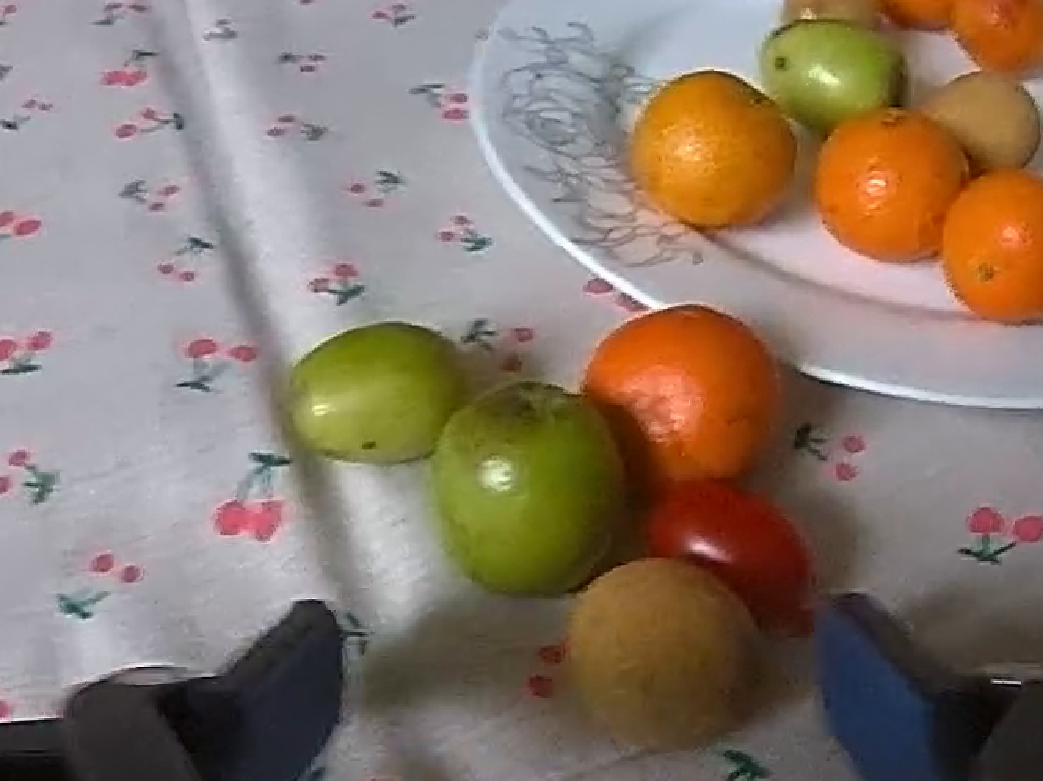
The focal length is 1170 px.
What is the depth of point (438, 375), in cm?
19.3
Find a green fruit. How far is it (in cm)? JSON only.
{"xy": [530, 461], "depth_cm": 16.9}
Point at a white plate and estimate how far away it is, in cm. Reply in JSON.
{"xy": [592, 36], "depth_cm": 29.4}
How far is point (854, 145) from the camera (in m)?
0.232
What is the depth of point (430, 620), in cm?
17.9
